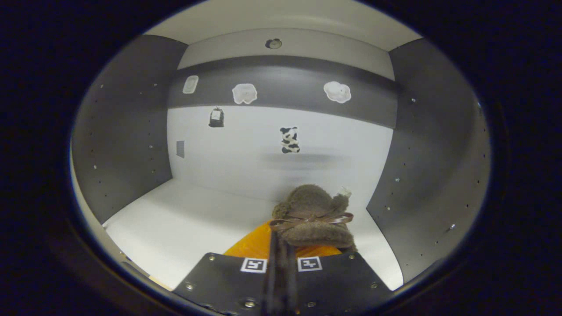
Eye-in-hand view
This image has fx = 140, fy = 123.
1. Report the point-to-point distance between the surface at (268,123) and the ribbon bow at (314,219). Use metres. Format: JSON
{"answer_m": 0.207}
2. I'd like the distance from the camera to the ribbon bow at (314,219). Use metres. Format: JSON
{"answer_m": 0.110}
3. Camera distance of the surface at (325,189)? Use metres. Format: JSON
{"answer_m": 0.290}
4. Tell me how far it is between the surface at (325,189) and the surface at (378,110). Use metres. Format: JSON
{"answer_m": 0.221}
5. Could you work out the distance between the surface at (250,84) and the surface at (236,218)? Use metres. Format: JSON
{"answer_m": 0.288}
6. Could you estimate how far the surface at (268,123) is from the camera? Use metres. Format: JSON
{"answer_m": 0.255}
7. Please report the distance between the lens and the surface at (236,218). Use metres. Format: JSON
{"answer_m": 0.229}
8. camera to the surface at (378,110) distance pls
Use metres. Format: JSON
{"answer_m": 0.219}
